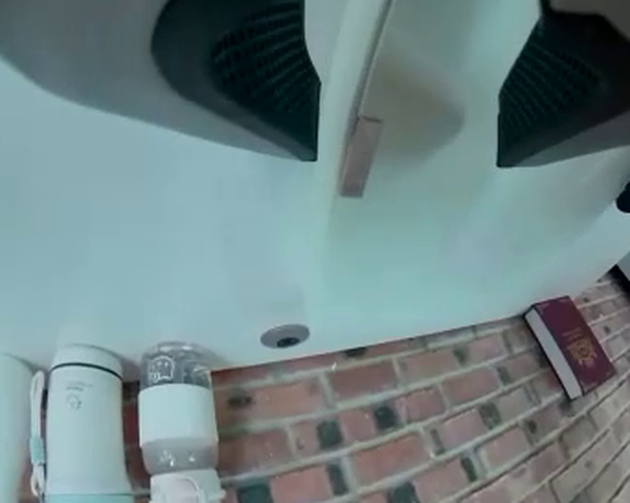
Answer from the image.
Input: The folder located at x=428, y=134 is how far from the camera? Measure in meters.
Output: 0.169m
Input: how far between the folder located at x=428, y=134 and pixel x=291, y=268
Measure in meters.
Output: 0.152m
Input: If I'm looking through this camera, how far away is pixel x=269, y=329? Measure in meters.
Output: 0.310m
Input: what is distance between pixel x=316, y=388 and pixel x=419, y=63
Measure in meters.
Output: 0.379m
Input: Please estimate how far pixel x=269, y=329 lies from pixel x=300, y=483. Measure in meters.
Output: 0.194m
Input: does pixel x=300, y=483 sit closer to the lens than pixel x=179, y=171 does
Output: No
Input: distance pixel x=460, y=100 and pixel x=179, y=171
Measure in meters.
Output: 0.172m
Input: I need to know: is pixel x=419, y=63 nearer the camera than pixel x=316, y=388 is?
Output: Yes
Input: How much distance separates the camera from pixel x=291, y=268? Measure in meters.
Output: 0.246m
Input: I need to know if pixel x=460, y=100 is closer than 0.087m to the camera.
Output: No
